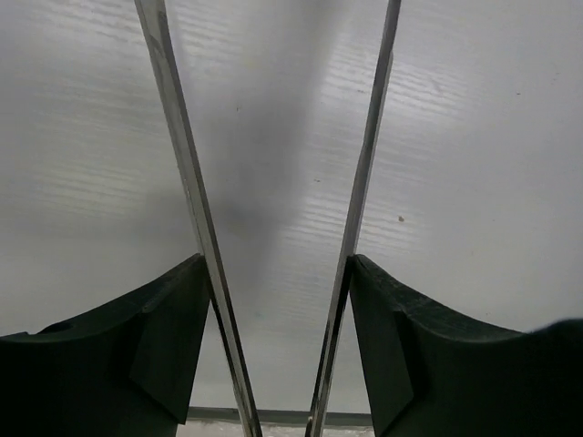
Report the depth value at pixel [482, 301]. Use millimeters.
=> 245 millimeters.
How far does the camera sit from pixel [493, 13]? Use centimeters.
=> 18.1 centimeters.
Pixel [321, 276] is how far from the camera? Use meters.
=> 0.216 meters.
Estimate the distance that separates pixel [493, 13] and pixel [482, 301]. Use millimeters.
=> 176 millimeters.
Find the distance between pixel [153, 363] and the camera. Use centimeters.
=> 9.2 centimeters.
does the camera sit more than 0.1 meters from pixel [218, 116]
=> Yes.
